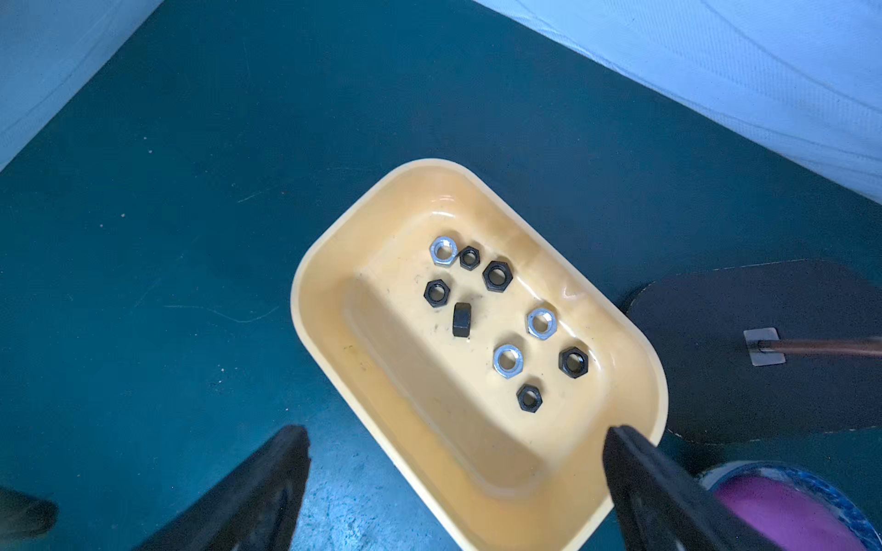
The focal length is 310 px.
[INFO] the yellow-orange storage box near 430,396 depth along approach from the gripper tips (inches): 4.8
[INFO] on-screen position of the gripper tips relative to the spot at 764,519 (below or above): above
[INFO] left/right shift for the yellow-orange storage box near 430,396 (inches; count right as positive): -0.6
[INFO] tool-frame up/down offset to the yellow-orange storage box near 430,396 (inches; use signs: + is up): -4.5
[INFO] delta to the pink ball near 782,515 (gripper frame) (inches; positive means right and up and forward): +7.3, -4.1, +1.4
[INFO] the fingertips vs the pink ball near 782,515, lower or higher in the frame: higher
